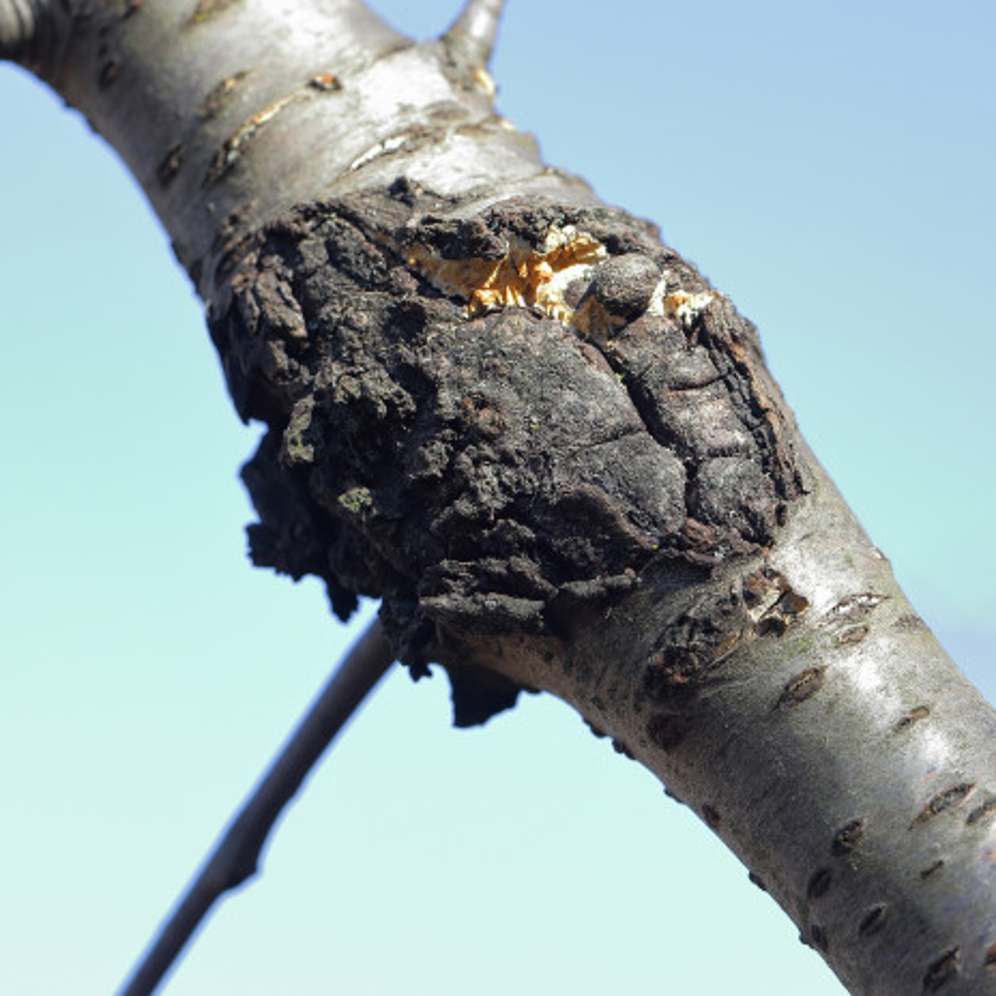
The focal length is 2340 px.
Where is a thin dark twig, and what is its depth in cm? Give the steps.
Location: (265, 808)
Opposite edges: (136, 992), (381, 632)
Size in pixels = √((381 - 136)² + (992 - 632)²) = 435 px
Real size ≈ 4.6 cm
Distance = focal length × real size / size in pixels = 2340 × 4.6 / 435 = 24.7 cm
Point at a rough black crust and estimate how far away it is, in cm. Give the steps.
Location: (484, 426)
Opposite edges: (217, 348), (784, 503)
Size in pixels = √((784 - 217)² + (503 - 348)²) = 588 px
Real size ≈ 5.0 cm
Distance = focal length × real size / size in pixels = 2340 × 5.0 / 588 = 19.9 cm
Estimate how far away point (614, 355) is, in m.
0.198
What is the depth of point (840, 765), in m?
0.185
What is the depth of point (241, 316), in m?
0.215
